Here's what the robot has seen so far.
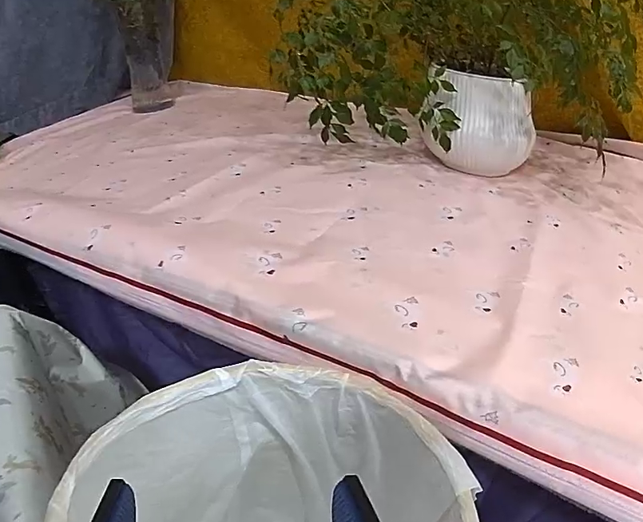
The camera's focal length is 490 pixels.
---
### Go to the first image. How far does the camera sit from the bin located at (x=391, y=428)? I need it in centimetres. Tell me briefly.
Around 31.7 cm.

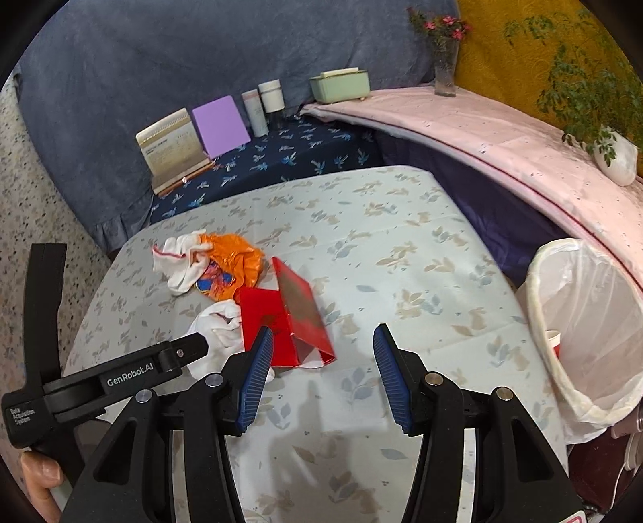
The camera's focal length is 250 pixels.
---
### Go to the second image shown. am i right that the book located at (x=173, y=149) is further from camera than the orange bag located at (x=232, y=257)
Yes

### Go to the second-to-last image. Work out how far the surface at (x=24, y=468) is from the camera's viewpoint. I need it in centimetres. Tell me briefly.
27.2 cm from the camera.

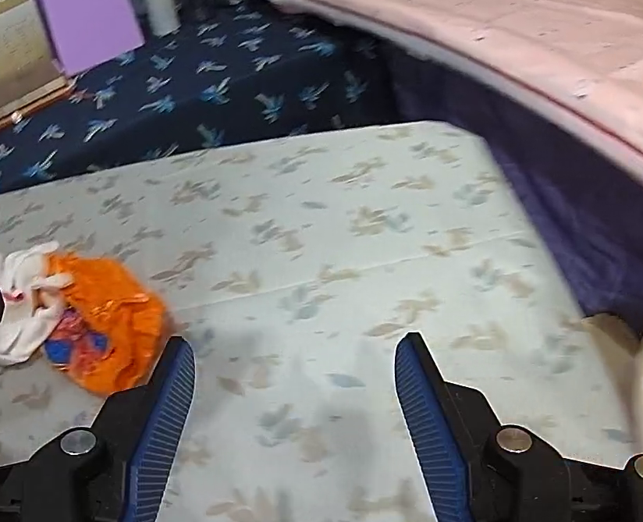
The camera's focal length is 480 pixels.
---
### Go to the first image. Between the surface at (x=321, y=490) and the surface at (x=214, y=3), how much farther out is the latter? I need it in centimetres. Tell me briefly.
65.0 cm farther.

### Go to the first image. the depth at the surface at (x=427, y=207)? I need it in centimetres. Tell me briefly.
Close to 54.3 cm.

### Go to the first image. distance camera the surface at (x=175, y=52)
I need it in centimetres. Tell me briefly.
Close to 115.7 cm.

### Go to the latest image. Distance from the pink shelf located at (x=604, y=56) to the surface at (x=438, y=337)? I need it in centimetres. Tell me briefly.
Around 44.2 cm, point to point.

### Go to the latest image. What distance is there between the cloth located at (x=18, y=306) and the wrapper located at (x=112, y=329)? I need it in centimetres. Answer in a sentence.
I get 7.8 cm.

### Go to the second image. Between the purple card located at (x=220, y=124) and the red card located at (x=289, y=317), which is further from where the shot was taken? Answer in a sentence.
It's the purple card.

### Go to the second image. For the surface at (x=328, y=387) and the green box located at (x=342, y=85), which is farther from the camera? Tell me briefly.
Looks like the green box located at (x=342, y=85).

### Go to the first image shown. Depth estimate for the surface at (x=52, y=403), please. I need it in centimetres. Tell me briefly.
39.8 cm from the camera.

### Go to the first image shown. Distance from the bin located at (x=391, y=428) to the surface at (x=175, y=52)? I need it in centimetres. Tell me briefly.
About 113.9 cm.

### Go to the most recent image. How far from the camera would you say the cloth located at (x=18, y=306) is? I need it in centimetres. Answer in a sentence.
I'd estimate 28.8 cm.

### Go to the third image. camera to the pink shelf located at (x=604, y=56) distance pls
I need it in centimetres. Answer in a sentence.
It's about 47.6 cm away.

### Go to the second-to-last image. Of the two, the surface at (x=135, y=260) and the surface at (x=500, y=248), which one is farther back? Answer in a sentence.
The surface at (x=500, y=248) lies farther out.

